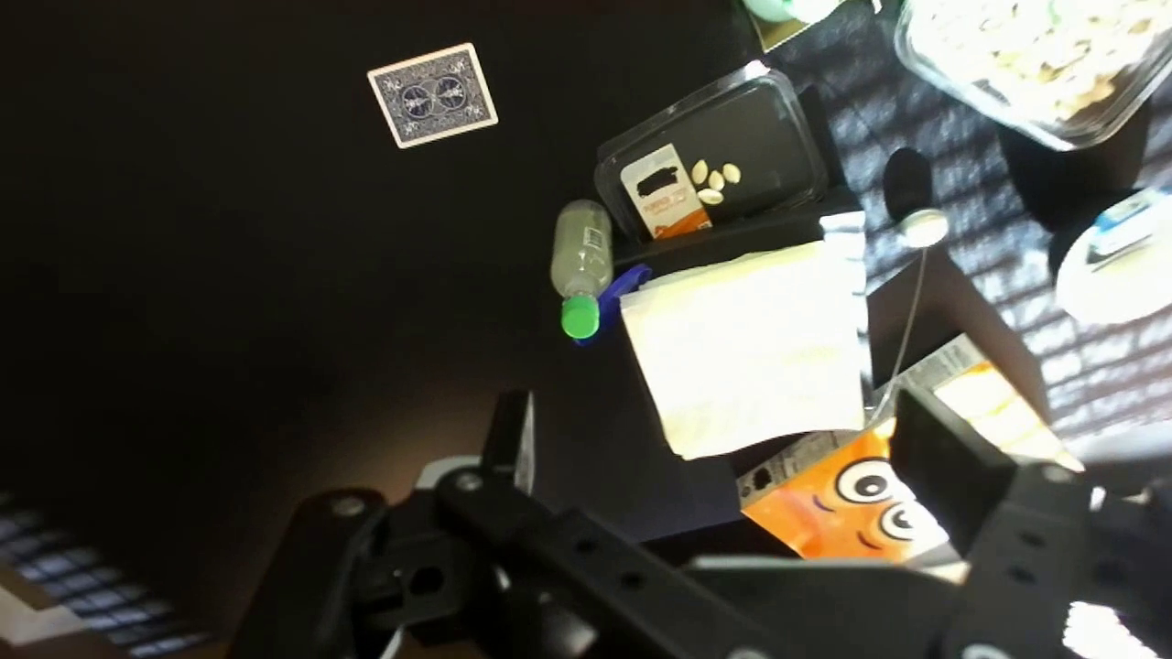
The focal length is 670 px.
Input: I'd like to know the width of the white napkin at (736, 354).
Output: 7.0 in.
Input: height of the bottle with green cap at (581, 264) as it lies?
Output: 6.7 in.
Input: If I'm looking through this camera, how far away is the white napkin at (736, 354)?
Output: 22.0 in.
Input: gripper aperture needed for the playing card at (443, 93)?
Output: 3.4 in.
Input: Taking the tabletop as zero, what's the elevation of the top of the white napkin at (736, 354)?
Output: 3.9 in.
